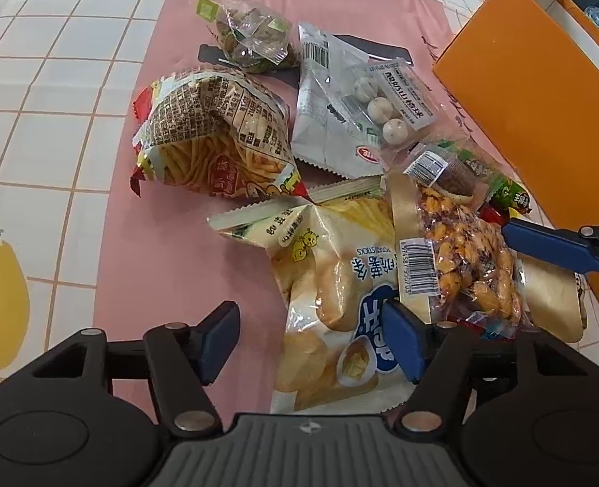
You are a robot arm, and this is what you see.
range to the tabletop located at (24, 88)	0.18 meters
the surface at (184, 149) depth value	0.15 meters
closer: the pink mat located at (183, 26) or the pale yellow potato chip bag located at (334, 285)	the pale yellow potato chip bag
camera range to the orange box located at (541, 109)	0.24 meters
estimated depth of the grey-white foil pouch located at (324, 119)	0.22 meters
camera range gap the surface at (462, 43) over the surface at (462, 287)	0.11 meters
